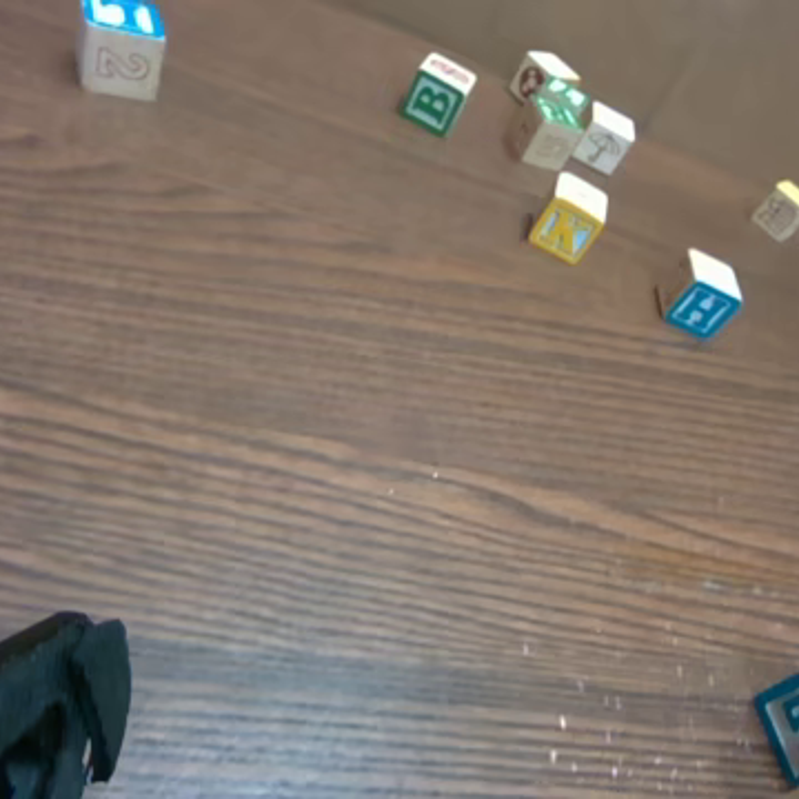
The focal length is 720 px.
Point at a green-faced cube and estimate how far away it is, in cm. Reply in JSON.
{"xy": [436, 98], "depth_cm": 40.5}
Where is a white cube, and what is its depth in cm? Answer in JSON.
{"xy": [120, 47], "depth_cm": 30.0}
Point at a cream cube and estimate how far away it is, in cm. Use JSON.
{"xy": [786, 209], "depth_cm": 53.2}
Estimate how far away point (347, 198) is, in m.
0.34
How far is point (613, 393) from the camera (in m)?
0.33
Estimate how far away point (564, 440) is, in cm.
29.3
